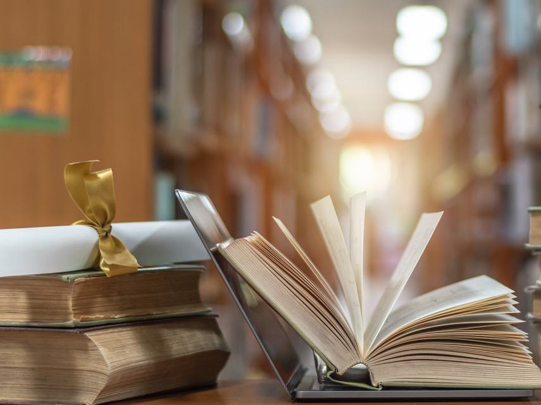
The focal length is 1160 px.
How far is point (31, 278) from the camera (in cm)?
92.3
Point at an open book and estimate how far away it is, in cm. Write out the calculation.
Position in the image: (388, 332)
Endpoints: (219, 248), (540, 375)
Size in pixels = sqrt((540 - 219)^2 + (375 - 248)^2) = 345 px
Physical size ≈ 27.8 cm
Distance from the camera = focal length * physical size / size in pixels = 1160 * 27.8 / 345 = 93.5 cm
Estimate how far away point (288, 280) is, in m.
0.926
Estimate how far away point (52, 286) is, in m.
0.920
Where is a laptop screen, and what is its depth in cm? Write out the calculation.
Position in the image: (244, 295)
Endpoints: (178, 189), (299, 377)
Size in pixels = sqrt((299 - 178)^2 + (377 - 189)^2) = 224 px
Physical size ≈ 19.3 cm
Distance from the camera = focal length * physical size / size in pixels = 1160 * 19.3 / 224 = 99.9 cm
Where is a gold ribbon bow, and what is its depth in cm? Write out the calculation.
Position in the image: (99, 214)
Endpoints: (78, 162), (122, 273)
Size in pixels = sqrt((122 - 78)^2 + (273 - 162)^2) = 119 px
Physical size ≈ 9.7 cm
Distance from the camera = focal length * physical size / size in pixels = 1160 * 9.7 / 119 = 94.6 cm
